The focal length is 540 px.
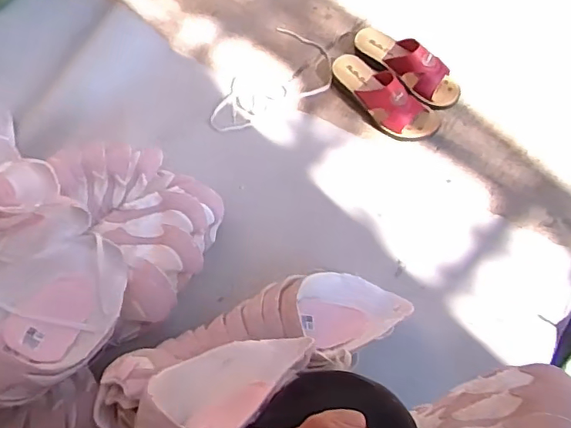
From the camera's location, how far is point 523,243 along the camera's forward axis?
0.910 m

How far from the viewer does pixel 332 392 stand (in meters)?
0.456

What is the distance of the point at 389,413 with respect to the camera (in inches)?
17.02

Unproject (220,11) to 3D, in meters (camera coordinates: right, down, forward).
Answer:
(-0.134, -0.418, 1.125)

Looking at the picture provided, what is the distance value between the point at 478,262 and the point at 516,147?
0.251 meters

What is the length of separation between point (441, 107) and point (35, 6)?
0.857 meters

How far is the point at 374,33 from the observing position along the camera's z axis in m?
1.059

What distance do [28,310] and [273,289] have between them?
31.8 cm

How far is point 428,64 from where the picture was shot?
3.171ft

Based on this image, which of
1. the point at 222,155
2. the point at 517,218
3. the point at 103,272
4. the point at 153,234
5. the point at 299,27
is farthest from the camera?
the point at 299,27

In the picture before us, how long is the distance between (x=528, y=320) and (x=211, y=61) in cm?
75.7

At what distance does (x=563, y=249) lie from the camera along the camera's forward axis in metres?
0.924

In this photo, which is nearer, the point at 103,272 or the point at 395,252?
the point at 103,272

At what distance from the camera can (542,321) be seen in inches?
34.15

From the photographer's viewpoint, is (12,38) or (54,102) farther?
(12,38)

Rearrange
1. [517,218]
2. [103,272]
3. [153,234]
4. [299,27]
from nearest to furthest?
[103,272] → [153,234] → [517,218] → [299,27]

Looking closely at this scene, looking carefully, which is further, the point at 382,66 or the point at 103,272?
the point at 382,66

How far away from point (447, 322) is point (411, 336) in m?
0.059

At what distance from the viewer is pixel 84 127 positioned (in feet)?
3.346

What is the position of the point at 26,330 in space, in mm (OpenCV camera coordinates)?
(-326, 147, 700)

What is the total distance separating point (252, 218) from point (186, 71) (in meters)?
0.328

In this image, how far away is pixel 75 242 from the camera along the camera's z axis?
2.421 feet

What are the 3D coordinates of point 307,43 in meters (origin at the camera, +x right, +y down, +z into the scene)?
(0.046, -0.347, 1.102)
